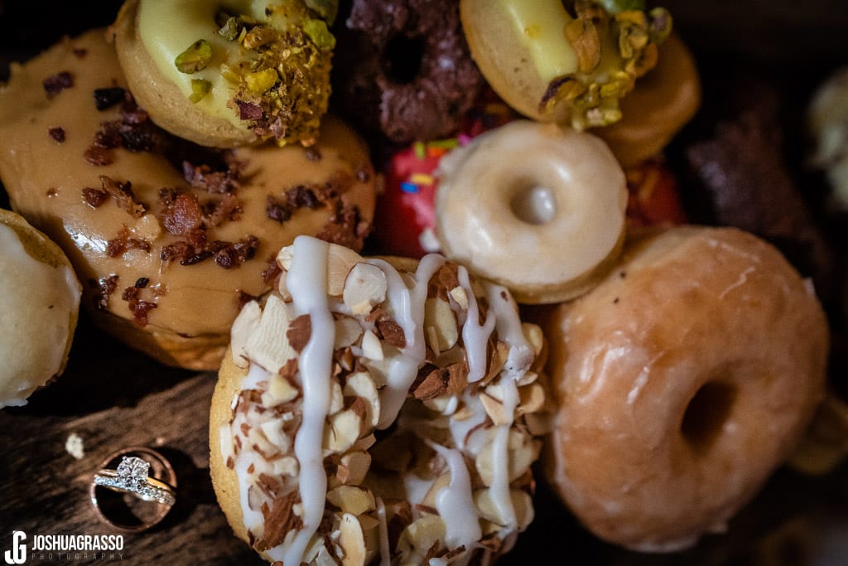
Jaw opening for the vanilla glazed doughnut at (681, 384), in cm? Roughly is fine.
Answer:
8 centimeters
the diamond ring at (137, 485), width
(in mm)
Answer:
20 millimeters
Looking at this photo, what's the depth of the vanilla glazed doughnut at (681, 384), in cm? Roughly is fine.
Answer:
22 centimeters
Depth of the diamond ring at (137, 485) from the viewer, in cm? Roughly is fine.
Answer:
21 centimeters
